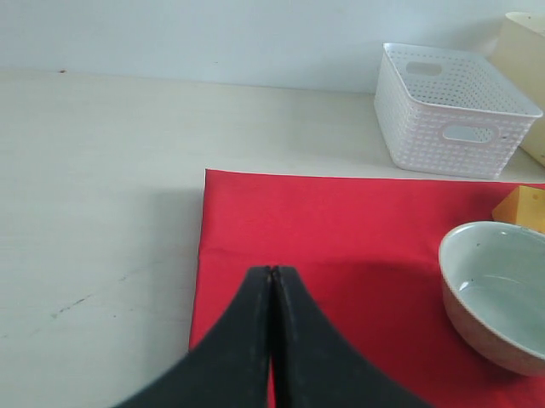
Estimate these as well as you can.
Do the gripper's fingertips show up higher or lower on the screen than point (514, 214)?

lower

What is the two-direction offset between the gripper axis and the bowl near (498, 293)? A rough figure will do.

right 17 centimeters; down 12 centimeters

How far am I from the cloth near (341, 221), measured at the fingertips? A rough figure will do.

27 centimeters

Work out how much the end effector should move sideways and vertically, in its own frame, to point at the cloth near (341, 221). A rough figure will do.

right 6 centimeters; down 9 centimeters

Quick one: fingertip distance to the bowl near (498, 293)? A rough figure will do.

28 centimeters

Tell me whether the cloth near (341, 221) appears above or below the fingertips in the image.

above

